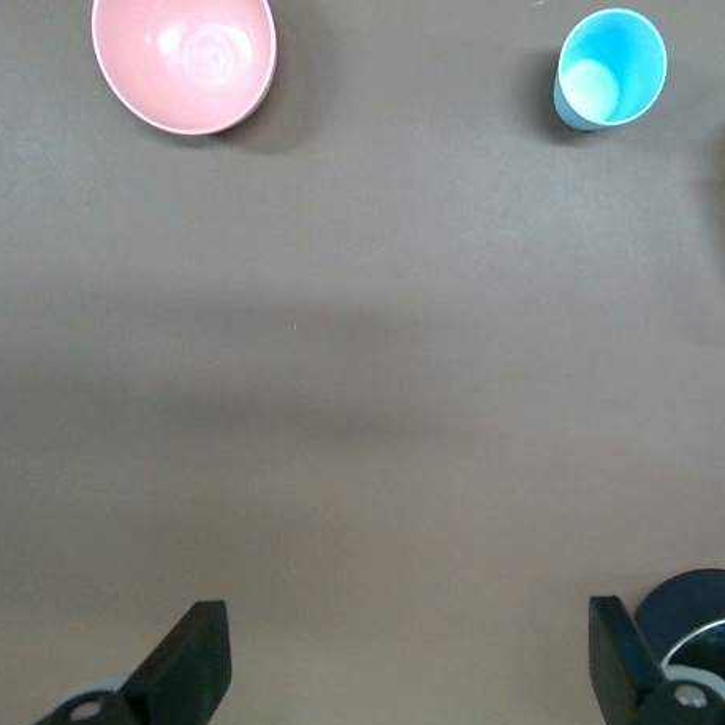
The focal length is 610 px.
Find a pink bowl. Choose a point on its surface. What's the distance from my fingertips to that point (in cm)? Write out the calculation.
Where the fingertips would meet: at (411, 605), depth ≈ 16.4 cm
Pink bowl: at (189, 64), depth ≈ 47.9 cm
Forward = object depth - fingertip depth = 47.9 - 16.4 = 31.5 cm
Right of the fingertips ≈ -19.7 cm
Down from the fingertips ≈ -31.1 cm
Distance = √(forward² + right² + down²) = √(31.5² + (-19.7)² + (-31.1)²) = 48.5 cm
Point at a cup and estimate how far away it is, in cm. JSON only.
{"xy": [611, 67], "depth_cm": 48.7}
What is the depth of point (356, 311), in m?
0.539
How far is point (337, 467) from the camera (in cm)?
57.1
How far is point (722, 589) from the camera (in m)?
0.565
